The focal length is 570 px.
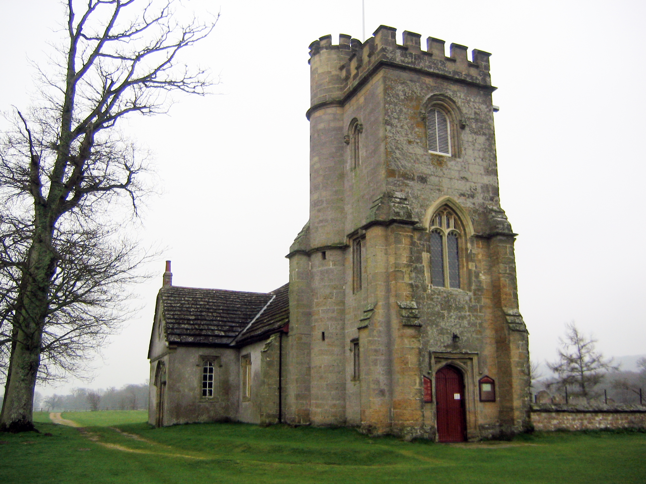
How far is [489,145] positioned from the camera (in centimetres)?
2353

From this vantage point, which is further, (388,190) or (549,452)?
(388,190)

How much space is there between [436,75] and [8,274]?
56.7 ft

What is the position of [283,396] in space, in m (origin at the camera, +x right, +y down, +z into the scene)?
(-1.62, 6.40, 23.48)

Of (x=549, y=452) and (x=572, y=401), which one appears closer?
(x=549, y=452)

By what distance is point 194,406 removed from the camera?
27859mm

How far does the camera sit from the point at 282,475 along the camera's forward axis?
13.5 m

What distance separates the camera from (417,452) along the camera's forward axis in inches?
659

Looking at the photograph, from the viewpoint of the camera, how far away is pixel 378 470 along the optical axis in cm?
1401

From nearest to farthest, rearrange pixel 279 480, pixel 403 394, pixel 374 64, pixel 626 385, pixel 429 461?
pixel 279 480 < pixel 429 461 < pixel 403 394 < pixel 374 64 < pixel 626 385

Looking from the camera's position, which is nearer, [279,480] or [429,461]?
[279,480]

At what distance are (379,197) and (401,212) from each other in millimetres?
1130

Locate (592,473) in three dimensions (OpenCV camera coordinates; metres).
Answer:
(6.39, 5.50, 13.52)

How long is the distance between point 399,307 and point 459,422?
4.88 m

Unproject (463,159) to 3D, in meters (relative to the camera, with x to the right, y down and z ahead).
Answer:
(5.62, -3.29, 22.77)

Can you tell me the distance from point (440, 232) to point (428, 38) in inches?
316

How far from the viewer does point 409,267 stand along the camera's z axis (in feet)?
65.5

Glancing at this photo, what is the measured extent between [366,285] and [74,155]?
11661mm

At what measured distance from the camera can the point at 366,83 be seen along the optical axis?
75.7 ft

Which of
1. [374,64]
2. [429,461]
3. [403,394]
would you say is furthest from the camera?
[374,64]

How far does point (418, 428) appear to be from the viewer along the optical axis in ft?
60.8

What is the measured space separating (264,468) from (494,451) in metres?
7.30

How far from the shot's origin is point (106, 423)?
37812mm
